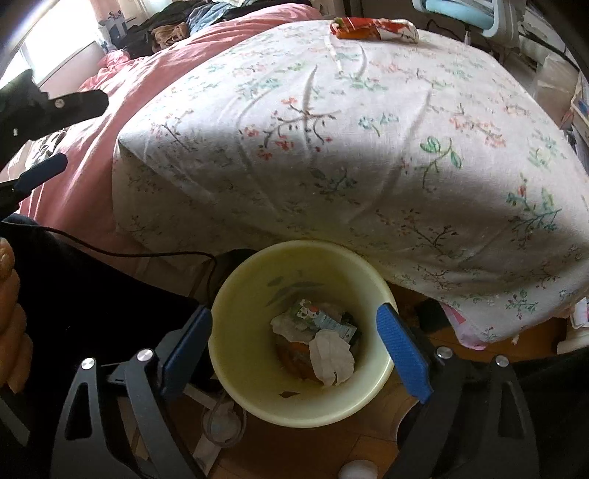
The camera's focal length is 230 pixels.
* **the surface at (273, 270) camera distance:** 30.6 cm
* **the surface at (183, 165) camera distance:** 17.5 cm
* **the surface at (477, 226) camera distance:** 10.0 cm
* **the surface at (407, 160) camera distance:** 9.3 cm
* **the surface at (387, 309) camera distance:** 10.2 cm
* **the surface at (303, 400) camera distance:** 26.5 cm
